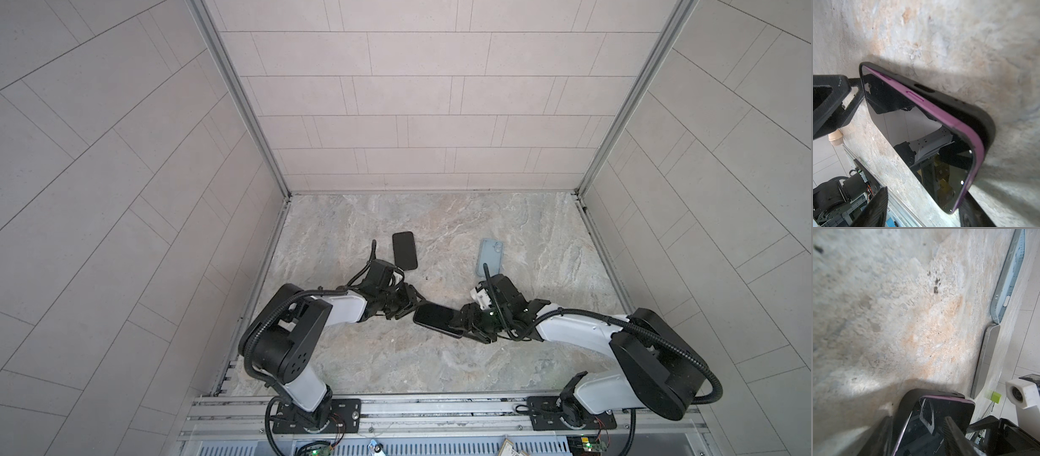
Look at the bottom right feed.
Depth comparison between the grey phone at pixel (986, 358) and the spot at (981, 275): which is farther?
The grey phone at pixel (986, 358)
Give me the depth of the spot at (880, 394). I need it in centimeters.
8.3 cm
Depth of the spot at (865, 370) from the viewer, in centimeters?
7.1 cm
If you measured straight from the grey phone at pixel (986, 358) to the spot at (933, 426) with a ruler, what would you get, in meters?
0.185 m
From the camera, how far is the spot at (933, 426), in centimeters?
12.6 cm
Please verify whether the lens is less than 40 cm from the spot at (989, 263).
Yes
